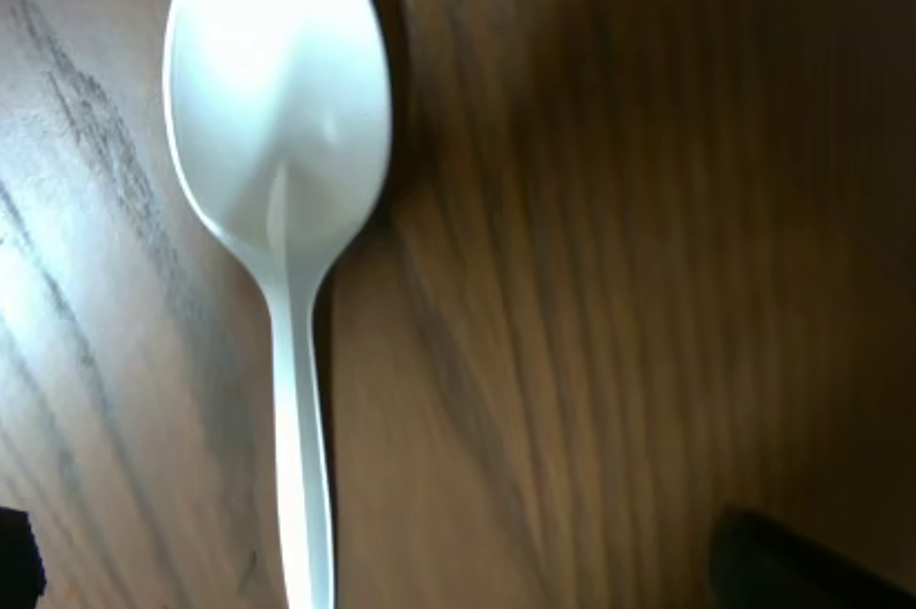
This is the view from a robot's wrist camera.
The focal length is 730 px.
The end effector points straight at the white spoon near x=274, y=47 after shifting 1.5 cm to the left and 5.5 cm up.
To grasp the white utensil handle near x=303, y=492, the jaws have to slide left.
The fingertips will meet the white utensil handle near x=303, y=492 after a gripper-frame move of 1.4 cm to the left, 4.0 cm down and 5.7 cm forward.
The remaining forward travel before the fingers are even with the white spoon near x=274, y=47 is 6.3 cm.
